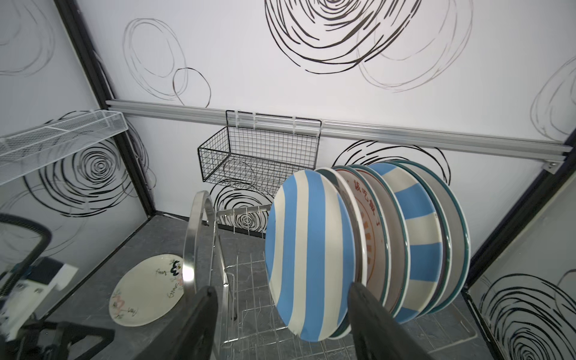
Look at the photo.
Compute the depth of the spot at pixel (367, 286) in camera coordinates.

19.3 cm

Which of the spot at pixel (48, 86) and the spot at pixel (435, 283) is at the front, depth-wise?

the spot at pixel (435, 283)

please estimate depth for the spot at pixel (227, 96)

56.2 cm

